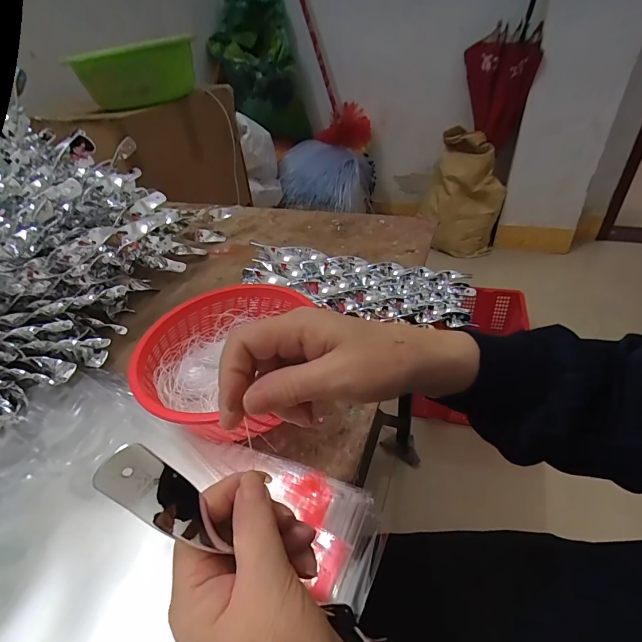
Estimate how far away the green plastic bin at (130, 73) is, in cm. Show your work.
Edges: (65, 64), (192, 39)
True size ≈ 30.2 cm
Size in pixels = √((192 - 65)² + (64 - 39)²) = 129 px
Focal length ≈ 380 px
Distance from the camera = focal length × true size / size in pixels = 380 × 30.2 / 129 = 89.0 cm
